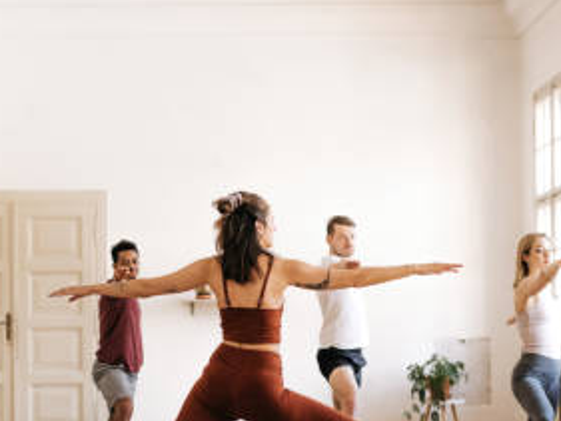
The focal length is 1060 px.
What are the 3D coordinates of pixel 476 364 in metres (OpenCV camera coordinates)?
(1.86, 1.46, 10.15)

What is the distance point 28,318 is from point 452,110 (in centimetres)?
452

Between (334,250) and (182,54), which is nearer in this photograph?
(334,250)

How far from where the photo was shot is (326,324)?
6.53 meters

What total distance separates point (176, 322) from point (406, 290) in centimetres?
221

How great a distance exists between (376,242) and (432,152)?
3.38 ft

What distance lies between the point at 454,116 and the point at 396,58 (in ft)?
2.60

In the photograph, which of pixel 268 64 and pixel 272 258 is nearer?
pixel 272 258

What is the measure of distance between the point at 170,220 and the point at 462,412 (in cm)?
331

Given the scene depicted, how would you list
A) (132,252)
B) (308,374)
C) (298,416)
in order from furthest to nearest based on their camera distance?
(308,374)
(132,252)
(298,416)

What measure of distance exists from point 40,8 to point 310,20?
260 cm

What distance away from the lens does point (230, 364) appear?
4.08 metres

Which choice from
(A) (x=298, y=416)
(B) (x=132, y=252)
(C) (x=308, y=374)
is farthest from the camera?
(C) (x=308, y=374)

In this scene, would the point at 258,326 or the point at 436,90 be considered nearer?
the point at 258,326

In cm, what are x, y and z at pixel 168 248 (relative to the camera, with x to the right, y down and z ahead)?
(-106, 36, 1008)

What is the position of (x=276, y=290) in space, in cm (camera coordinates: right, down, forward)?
(-2, 31, 419)

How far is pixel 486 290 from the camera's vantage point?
10257mm

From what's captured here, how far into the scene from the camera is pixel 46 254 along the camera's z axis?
393 inches

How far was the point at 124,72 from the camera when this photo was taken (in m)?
10.3

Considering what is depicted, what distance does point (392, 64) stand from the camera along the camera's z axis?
1049cm

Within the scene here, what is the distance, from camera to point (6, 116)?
33.4ft

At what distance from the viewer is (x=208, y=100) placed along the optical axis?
10.3 metres

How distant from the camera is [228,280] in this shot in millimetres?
4185
